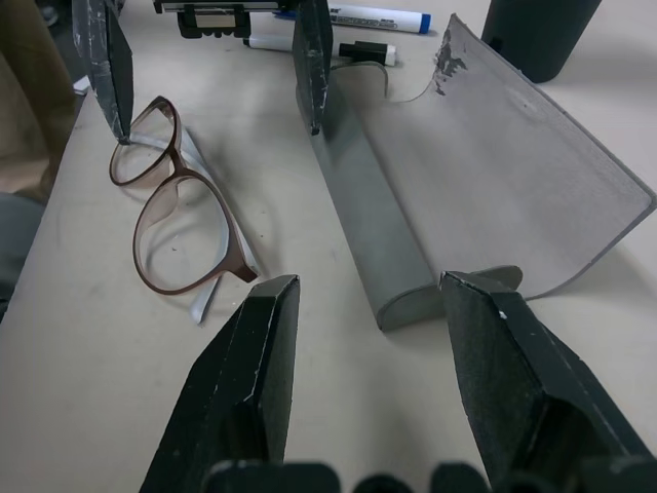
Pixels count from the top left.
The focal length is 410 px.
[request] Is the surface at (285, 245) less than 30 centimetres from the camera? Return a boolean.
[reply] True
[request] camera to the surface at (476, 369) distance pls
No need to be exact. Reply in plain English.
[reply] That's 8 centimetres.
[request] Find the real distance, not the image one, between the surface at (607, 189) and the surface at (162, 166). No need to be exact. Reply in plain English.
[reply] About 19 centimetres apart.
